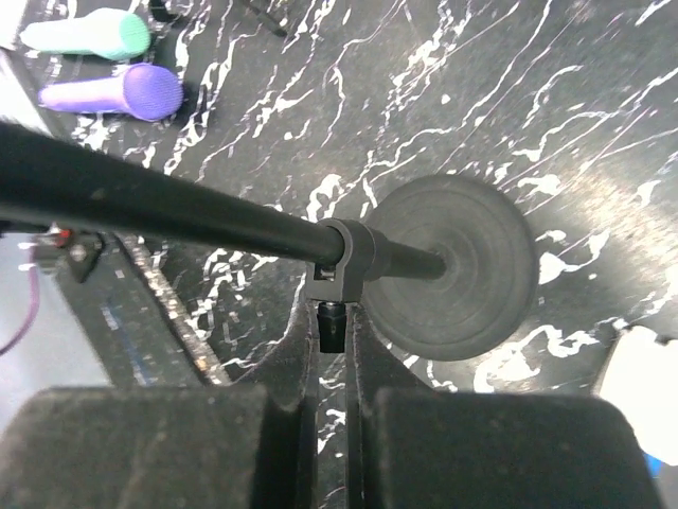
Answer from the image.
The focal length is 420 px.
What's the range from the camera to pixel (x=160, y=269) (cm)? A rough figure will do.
Close to 42 centimeters.
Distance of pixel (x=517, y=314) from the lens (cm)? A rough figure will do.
Close to 24 centimeters.
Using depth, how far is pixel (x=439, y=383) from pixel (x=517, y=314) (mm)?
Somewhere around 70 millimeters.
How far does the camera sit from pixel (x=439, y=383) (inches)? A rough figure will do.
Around 11 inches.
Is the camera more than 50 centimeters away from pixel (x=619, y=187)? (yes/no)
No
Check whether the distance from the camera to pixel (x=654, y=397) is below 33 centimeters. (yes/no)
Yes
